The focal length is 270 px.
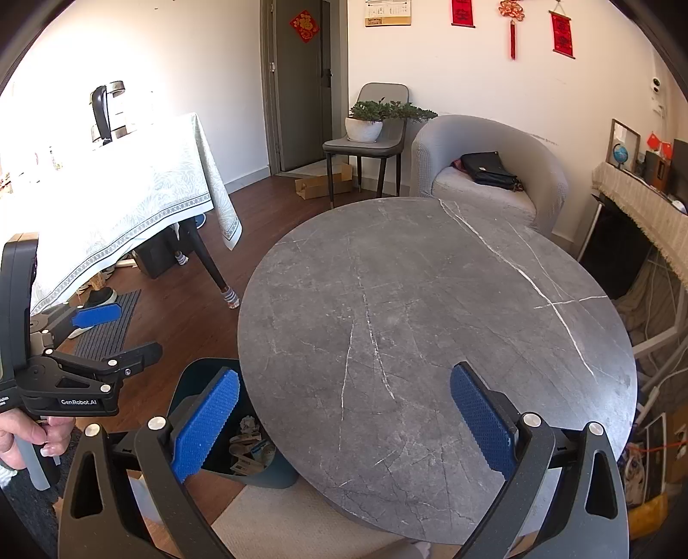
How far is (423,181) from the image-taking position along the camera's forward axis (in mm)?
1038

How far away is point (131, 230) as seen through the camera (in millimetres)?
493

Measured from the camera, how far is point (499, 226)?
37.4 cm

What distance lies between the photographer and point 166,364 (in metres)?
0.764

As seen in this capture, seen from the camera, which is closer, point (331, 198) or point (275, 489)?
point (275, 489)

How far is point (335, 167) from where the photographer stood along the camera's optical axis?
1.906 meters

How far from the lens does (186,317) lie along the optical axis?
0.939 meters

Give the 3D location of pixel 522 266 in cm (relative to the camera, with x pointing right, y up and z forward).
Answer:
(23.7, 3.1, 29.1)

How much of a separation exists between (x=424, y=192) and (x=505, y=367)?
1.038m

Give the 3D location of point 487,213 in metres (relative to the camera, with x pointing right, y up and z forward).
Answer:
(0.260, 0.137, 0.411)

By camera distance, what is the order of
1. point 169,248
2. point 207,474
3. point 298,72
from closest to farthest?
point 207,474, point 169,248, point 298,72

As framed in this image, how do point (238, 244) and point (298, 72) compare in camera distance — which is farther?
point (298, 72)

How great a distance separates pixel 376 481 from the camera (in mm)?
128

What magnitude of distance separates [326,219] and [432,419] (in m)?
0.305

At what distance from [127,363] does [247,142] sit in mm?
2383

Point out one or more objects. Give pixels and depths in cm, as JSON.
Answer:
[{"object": "grey chair", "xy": [366, 142], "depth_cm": 135.3}, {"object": "round grey stone worktop", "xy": [430, 336], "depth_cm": 21.5}, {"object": "grey armchair", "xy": [490, 151], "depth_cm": 117.5}, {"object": "potted plant", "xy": [370, 118], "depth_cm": 119.0}]

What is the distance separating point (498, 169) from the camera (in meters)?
1.062

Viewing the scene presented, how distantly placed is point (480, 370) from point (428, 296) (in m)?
0.093
